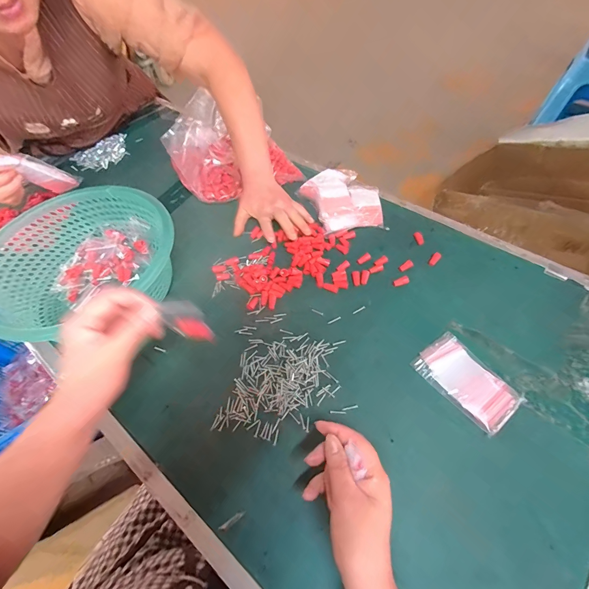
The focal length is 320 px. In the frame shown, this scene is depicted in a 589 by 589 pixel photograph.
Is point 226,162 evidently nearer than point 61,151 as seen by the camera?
Yes

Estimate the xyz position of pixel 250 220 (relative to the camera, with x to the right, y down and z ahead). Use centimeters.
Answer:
(-8.6, -14.3, 62.0)

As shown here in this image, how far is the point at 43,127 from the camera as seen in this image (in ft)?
2.205

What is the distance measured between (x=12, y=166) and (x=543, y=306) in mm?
844

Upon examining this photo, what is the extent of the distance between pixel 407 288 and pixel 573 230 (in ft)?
2.136

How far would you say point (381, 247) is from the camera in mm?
550

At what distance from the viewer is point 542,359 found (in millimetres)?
419

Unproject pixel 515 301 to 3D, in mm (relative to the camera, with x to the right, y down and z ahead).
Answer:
(325, 10, 470)

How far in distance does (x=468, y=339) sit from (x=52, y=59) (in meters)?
0.835

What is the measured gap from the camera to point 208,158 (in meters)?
0.624

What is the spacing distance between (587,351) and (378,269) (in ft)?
0.966

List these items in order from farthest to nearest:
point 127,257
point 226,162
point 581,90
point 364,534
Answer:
point 581,90 > point 226,162 > point 127,257 > point 364,534

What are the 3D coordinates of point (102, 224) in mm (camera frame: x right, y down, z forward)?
(-343, -124, 571)

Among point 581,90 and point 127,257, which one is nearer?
point 127,257

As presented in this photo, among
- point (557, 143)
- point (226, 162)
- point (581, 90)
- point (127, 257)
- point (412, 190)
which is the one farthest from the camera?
point (412, 190)

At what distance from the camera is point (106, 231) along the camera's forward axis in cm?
57.2

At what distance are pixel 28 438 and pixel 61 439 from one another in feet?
0.097

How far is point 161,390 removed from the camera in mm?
432

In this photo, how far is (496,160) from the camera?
3.894 ft

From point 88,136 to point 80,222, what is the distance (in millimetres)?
378

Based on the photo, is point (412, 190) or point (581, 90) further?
point (412, 190)

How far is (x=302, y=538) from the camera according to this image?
335 millimetres

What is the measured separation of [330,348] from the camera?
1.465 feet
